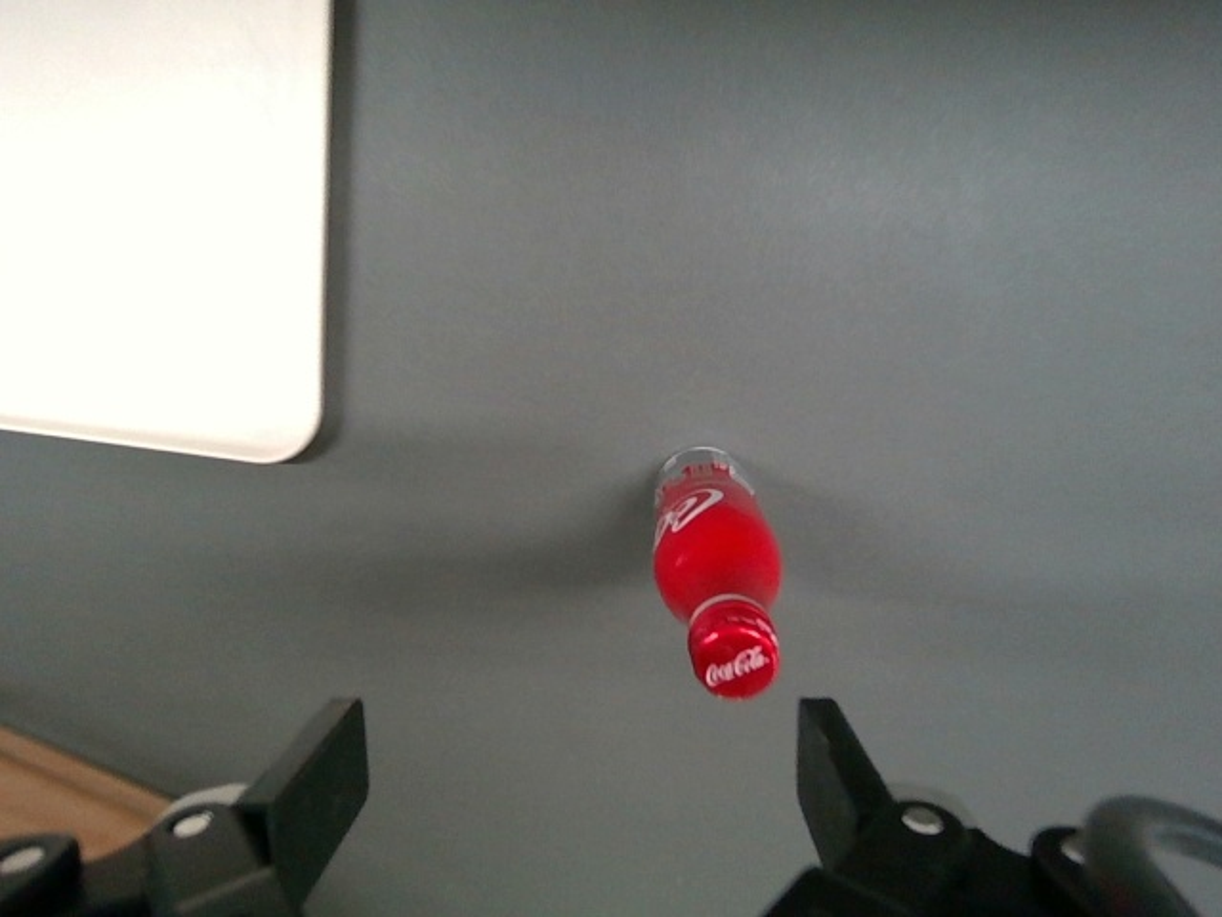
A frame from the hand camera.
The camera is 39.2 cm above the table.
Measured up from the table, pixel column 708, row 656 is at 19.1 cm.
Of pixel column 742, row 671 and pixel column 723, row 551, pixel column 723, row 551 is lower.
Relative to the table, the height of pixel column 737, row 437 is 0.0 cm.
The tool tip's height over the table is 25.3 cm.
